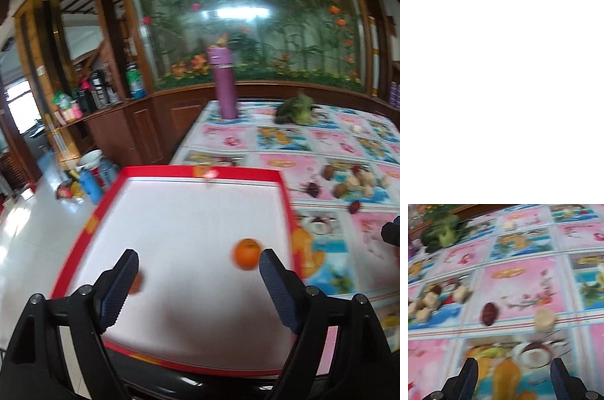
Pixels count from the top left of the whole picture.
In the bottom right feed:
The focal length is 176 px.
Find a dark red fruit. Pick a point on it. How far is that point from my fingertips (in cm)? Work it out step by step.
Where the fingertips would meet: pixel (515, 364), depth: about 12.9 cm
Dark red fruit: pixel (490, 313), depth: about 21.1 cm
Ahead = object depth - fingertip depth = 21.1 - 12.9 = 8.2 cm
Right of the fingertips: about -3.0 cm
Down from the fingertips: about -4.0 cm
Straight-line distance = sqrt(ahead^2 + right^2 + down^2) = sqrt(8.2^2 + (-3.0)^2 + (-4.0)^2) = 9.6 cm
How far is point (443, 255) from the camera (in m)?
0.424
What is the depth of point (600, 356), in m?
0.149
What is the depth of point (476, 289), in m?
0.270
